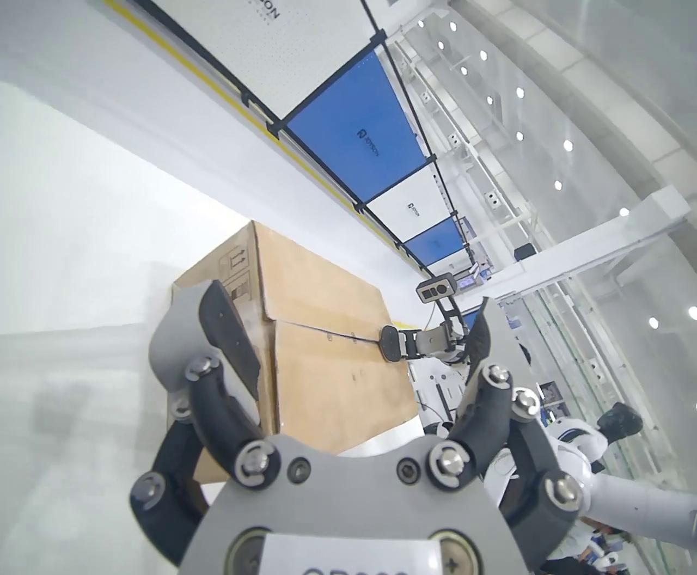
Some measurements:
Along the viewing direction, how far away is the spot at pixel (559, 391)?
(A) 5.70 metres
(B) 1.57 metres
(C) 2.99 metres
A

What distance is the spot at pixel (202, 238) from the camera at?
(A) 0.42 metres
(B) 1.21 metres
(C) 0.71 metres
(D) 2.07 metres
A

how far the spot at pixel (585, 190) from the spot at pixel (559, 391)
(A) 0.92 metres
(B) 2.61 metres
(C) 1.55 metres
(D) 4.39 metres
D

Depth to the spot at pixel (368, 268), please.
(A) 4.88 metres
(B) 0.99 metres
(C) 1.69 metres
(D) 2.87 metres
D

camera to the spot at pixel (166, 92) distance pls
(A) 1.40 metres
(B) 0.50 metres
(C) 0.84 metres
A

Estimate the true distance between the spot at pixel (166, 92) and the spot at pixel (305, 123).
(A) 0.66 metres
(B) 1.11 metres
(C) 1.85 metres
(D) 0.40 metres
B

